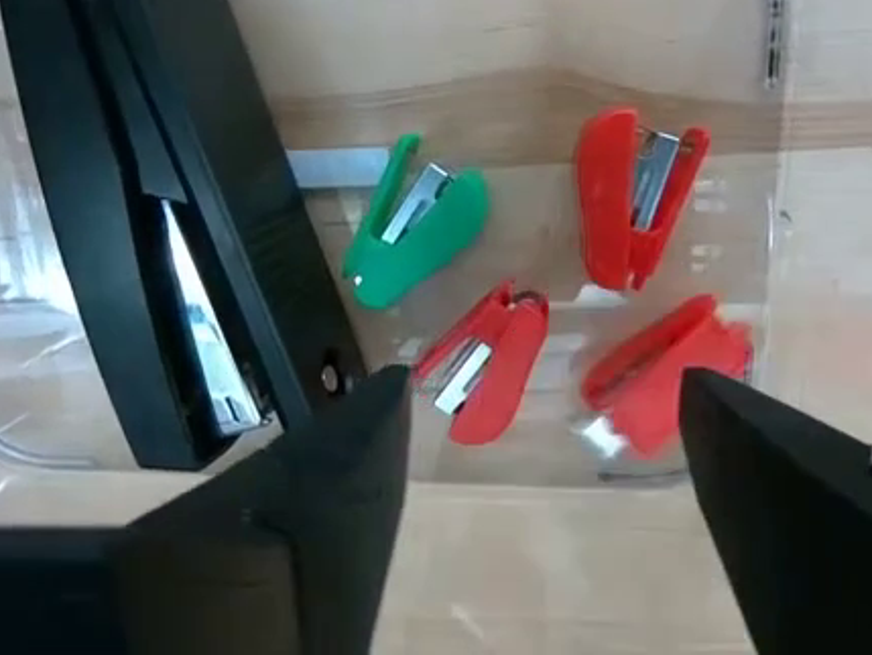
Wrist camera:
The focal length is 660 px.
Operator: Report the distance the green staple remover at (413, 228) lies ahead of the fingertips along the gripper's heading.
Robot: To be level with the green staple remover at (413, 228), the gripper must still advance 4.9 cm.
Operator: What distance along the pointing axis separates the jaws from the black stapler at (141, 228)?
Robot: Measured along the approach axis, the fingertips are short of the black stapler at (141, 228) by 4.3 cm.
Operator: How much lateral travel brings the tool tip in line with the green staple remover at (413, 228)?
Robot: To line the gripper up with the green staple remover at (413, 228), it needs to move 2.7 cm left.
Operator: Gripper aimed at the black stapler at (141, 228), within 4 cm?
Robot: no
